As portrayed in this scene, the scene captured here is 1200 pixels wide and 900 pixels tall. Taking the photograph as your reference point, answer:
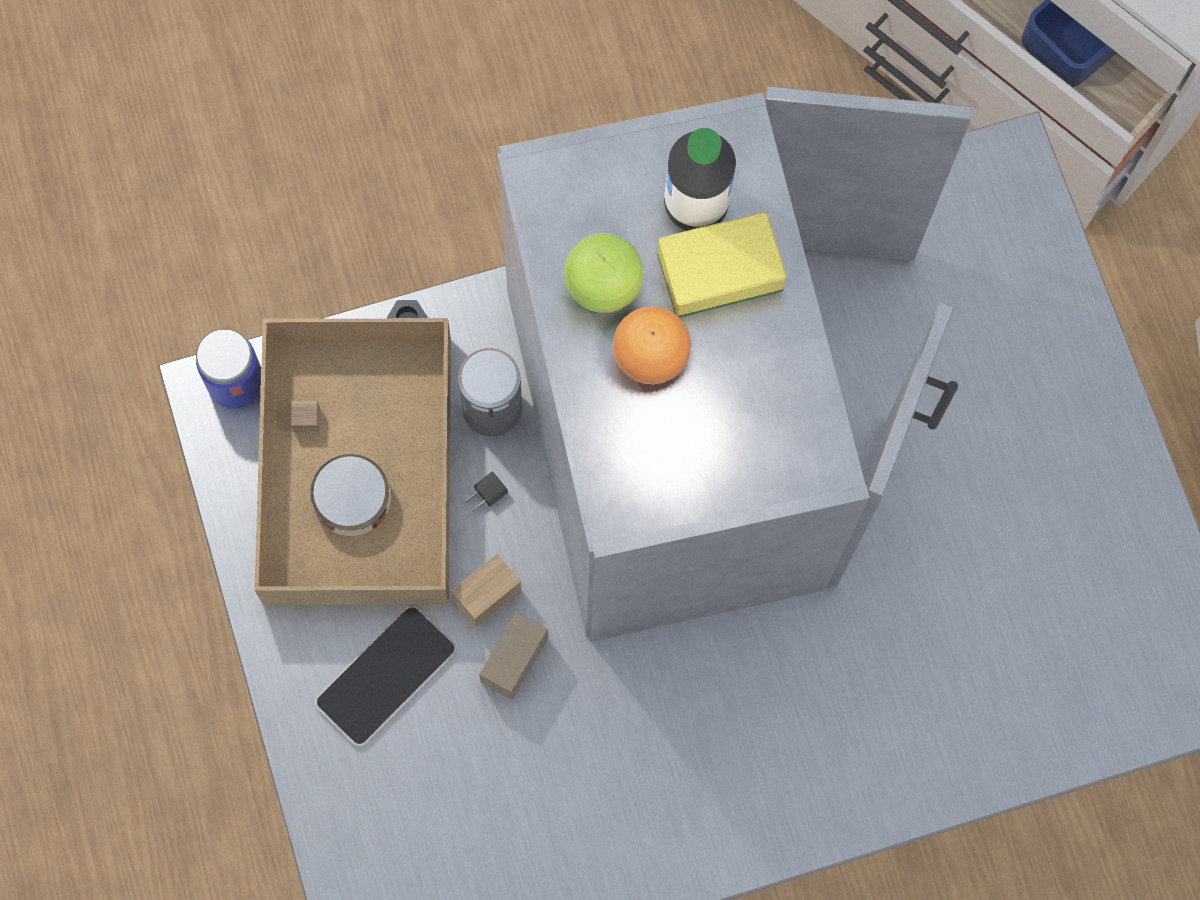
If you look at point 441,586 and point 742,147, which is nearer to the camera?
point 742,147

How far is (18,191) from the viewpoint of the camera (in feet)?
12.103

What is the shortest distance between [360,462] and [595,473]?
1.504 feet

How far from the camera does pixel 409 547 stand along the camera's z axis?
2.666 metres

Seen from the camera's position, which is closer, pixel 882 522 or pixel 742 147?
pixel 742 147

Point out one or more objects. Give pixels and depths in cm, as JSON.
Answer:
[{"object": "can", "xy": [490, 392], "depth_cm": 259.0}, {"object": "sponge", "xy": [721, 264], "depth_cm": 228.7}]

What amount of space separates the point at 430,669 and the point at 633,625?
0.223m

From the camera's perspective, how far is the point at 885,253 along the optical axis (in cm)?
274.7

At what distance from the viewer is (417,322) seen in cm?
266.1

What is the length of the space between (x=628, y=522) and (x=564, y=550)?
0.417m

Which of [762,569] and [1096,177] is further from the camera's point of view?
[1096,177]

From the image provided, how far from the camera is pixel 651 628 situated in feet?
8.691

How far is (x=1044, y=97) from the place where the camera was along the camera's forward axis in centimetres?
337.5

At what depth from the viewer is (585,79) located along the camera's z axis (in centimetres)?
374.9

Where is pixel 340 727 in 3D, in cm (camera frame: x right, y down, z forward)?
(-27.5, 29.4, 260.8)

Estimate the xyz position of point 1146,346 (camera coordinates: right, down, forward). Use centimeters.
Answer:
(81.1, -15.4, 364.8)

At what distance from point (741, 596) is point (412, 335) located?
0.467 metres

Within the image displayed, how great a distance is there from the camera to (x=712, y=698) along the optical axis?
8.629 feet
